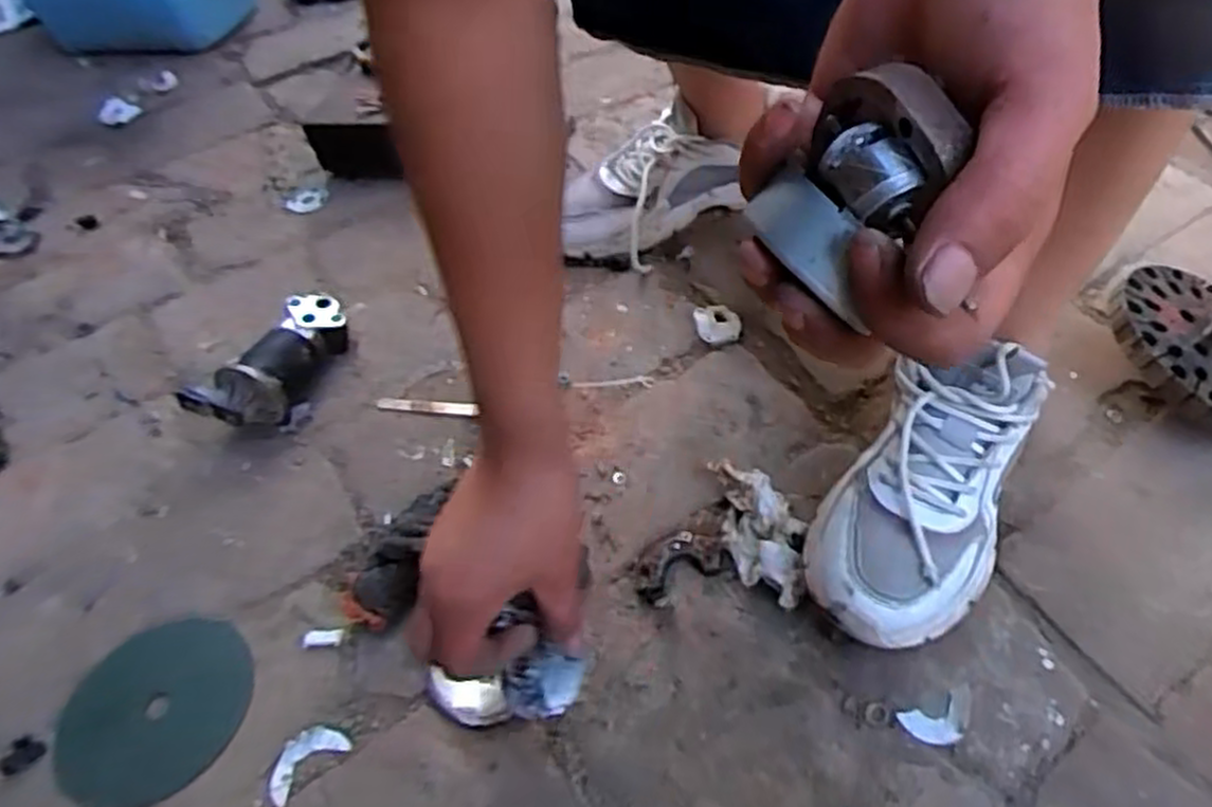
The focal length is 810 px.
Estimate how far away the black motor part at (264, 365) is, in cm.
63.1
